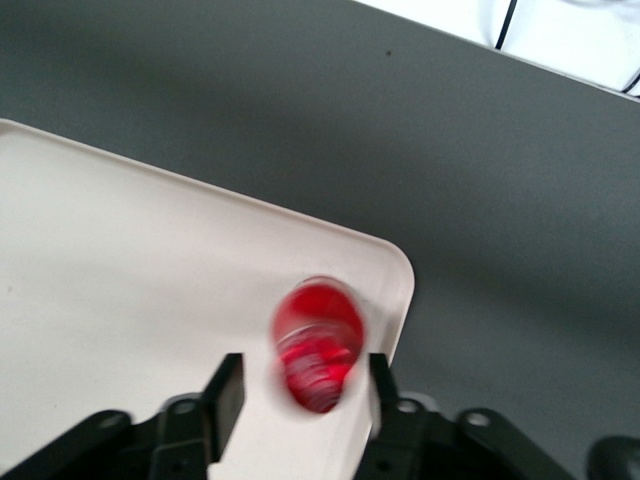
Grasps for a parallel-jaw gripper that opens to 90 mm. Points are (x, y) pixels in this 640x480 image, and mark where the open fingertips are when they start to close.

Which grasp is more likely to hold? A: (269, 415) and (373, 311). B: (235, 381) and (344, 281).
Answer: A

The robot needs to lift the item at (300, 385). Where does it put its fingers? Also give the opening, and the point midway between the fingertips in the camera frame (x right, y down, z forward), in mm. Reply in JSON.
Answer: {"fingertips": [[262, 307], [378, 384]], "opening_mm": 68, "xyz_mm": [-2, 51, 187]}

